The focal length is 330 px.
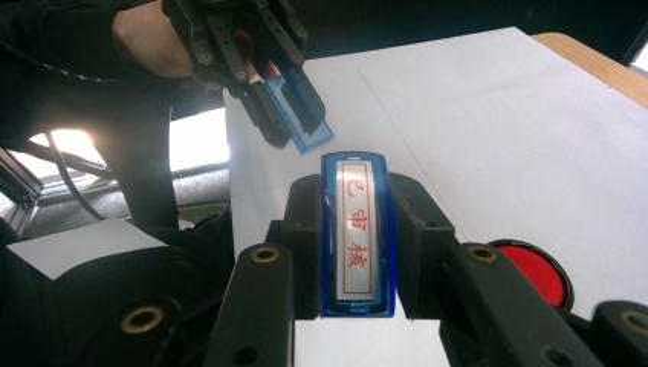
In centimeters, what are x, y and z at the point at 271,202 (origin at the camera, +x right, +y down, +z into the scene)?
(-5.1, 1.9, 32.9)

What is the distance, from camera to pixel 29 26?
26.7 centimetres

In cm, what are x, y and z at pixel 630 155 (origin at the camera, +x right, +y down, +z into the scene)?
(32.3, -2.9, 34.7)

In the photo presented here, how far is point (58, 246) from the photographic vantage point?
277mm

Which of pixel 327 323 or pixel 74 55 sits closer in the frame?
pixel 327 323

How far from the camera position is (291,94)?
8.57 inches

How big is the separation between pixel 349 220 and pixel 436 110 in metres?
0.365

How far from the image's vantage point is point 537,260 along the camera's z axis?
0.846 feet

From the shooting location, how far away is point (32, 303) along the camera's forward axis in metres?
0.234

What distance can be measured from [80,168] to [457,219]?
1.408 meters

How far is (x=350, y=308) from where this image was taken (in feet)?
0.282

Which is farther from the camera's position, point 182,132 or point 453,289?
point 182,132

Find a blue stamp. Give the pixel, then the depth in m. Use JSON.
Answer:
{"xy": [356, 233], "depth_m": 0.090}

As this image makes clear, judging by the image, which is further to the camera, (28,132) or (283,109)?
(28,132)

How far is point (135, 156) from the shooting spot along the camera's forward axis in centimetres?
40.6

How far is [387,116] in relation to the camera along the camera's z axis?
41.1 cm

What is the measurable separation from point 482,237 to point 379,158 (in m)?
0.228

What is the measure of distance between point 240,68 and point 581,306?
11.58 inches
